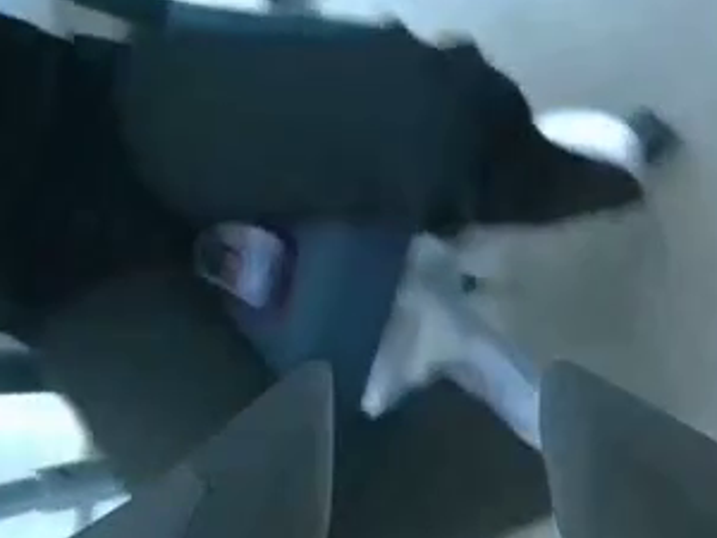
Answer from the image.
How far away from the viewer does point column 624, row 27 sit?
90.9 centimeters.
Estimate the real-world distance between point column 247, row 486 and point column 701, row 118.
86.9 centimeters.
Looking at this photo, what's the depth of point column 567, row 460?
9.3 centimeters.
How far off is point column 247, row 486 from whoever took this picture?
6.9 centimeters.
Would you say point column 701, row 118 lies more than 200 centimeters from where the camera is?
Nope.
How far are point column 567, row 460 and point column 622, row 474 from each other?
1.5 centimeters.
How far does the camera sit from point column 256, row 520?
6.4 centimeters.
